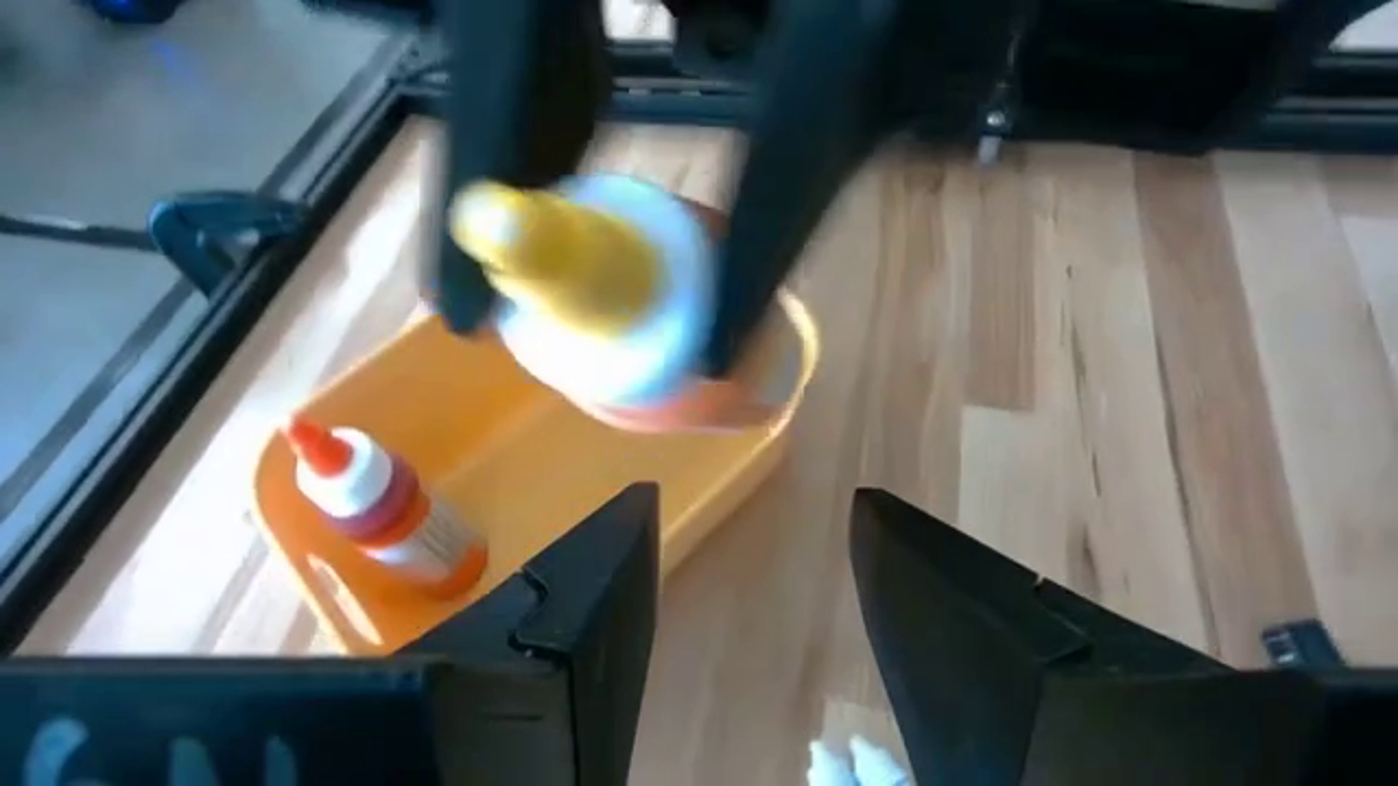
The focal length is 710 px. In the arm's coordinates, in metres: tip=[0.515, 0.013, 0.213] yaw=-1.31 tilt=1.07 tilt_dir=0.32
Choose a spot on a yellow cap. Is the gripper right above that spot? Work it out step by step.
Yellow cap: at (564, 258)
Going straight down, the gripper lands at: (769, 521)
Error right in the image ~ -0.019 m
Error up in the image ~ 0.001 m
Image right, in the arm's axes = (cos(yaw), sin(yaw)) = (cos(-1.31), sin(-1.31)) = (0.258, -0.966)
Image up, in the arm's axes = (-sin(yaw), cos(yaw)) = (0.966, 0.258)
Move = error right * image right + error up * image up = -0.019 * (0.258, -0.966) + 0.001 * (0.966, 0.258) = (-0.004, 0.019) m
Target = tip + move = (0.515, 0.013) + (-0.004, 0.019) = (0.511, 0.032) m
Length of the move = sqrt((-0.004)**2 + 0.019**2) = 0.019 m
Lined up (within 0.02 m)? 0.019 < 0.02, so yes
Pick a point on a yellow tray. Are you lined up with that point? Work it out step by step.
Yellow tray: at (527, 466)
Going straight down, the gripper lands at: (769, 521)
Error right in the image ~ -0.120 m
Error up in the image ~ 0.148 m
Image right, in the arm's axes = (cos(yaw), sin(yaw)) = (cos(-1.31), sin(-1.31)) = (0.258, -0.966)
Image up, in the arm's axes = (-sin(yaw), cos(yaw)) = (0.966, 0.258)
Move = error right * image right + error up * image up = -0.120 * (0.258, -0.966) + 0.148 * (0.966, 0.258) = (0.112, 0.154) m
Target = tip + move = (0.515, 0.013) + (0.112, 0.154) = (0.627, 0.167) m
Length of the move = sqrt(0.112**2 + 0.154**2) = 0.190 m
Lined up (within 0.02 m)? 0.190 >= 0.02, so no
